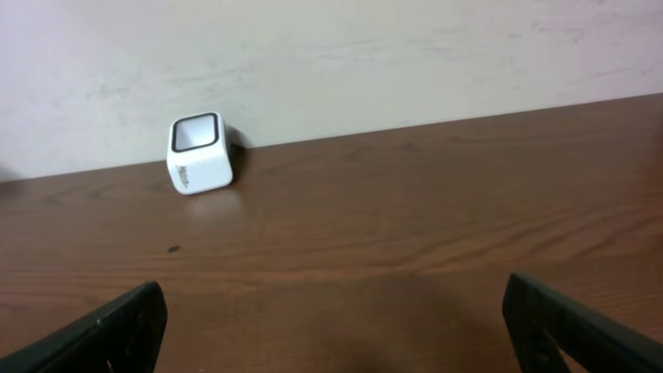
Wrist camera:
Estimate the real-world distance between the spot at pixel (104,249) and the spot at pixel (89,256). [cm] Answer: Roughly 1.7 centimetres
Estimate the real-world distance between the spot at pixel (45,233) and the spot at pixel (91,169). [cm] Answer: Roughly 21.9 centimetres
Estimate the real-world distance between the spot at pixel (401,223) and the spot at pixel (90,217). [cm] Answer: Roughly 45.9 centimetres
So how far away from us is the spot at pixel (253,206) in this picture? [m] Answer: Roughly 0.458 metres
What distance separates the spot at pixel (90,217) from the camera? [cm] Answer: Roughly 50.4 centimetres
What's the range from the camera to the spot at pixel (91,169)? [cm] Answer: Roughly 66.7 centimetres
